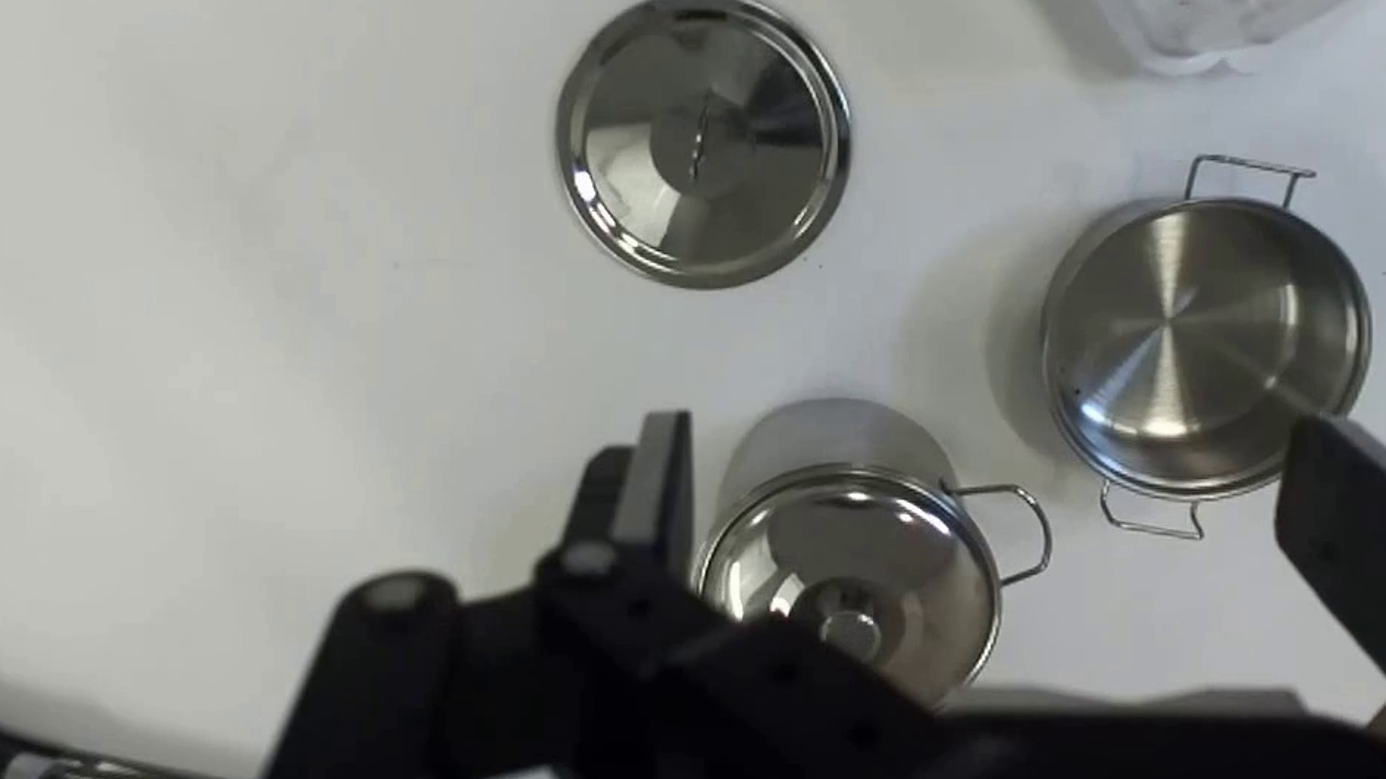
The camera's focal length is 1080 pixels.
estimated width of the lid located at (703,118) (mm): 99
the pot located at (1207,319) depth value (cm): 36.5
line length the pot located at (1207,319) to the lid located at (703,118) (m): 0.184
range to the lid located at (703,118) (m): 0.365
